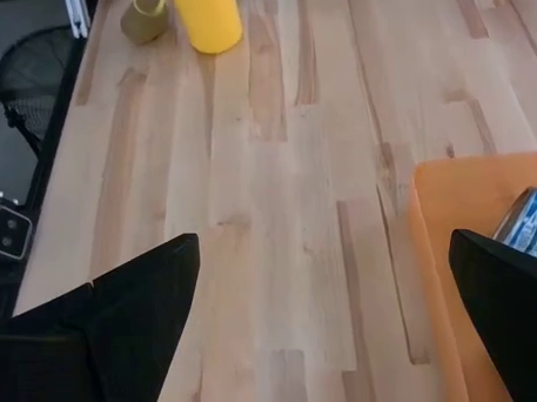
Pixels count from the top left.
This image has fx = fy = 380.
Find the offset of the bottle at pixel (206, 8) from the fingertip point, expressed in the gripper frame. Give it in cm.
11.8 cm left, 9.4 cm up, 39.4 cm forward
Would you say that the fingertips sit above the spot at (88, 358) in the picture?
yes
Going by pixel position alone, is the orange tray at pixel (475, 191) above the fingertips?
yes
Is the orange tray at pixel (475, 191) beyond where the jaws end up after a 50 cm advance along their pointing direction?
no
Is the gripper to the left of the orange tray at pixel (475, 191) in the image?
yes
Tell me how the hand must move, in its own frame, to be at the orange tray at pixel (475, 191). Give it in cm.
16.0 cm right, 7.7 cm down, 24.6 cm forward
